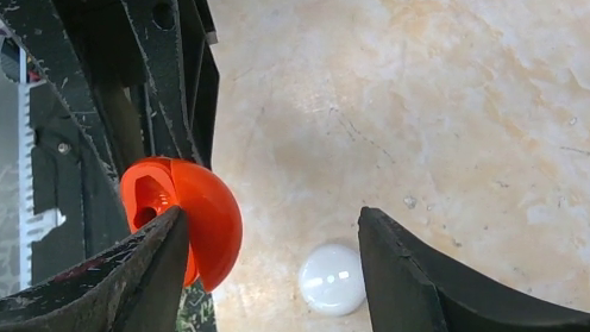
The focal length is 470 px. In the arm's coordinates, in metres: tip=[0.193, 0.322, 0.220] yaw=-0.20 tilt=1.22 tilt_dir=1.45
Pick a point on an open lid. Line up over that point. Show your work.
Open lid: at (205, 213)
Spot straight below the gripper: (338, 270)
Gap right in the picture ≈ -0.023 m
Gap up in the picture ≈ 0.001 m
Picture right, in the arm's axes = (cos(yaw), sin(yaw)) = (cos(-0.20), sin(-0.20)) = (0.980, -0.199)
Picture up, in the arm's axes = (-sin(yaw), cos(yaw)) = (0.199, 0.980)
Move = gap right × picture right + gap up × picture up = -0.023 × (0.980, -0.199) + 0.001 × (0.199, 0.980) = (-0.022, 0.006) m
New position = tip + move = (0.193, 0.322) + (-0.022, 0.006) = (0.171, 0.328) m
Length of the move = √((-0.022)² + 0.006²) = 0.023 m
Already lined up (within 0.02 m)? 0.023 ≥ 0.02, so no
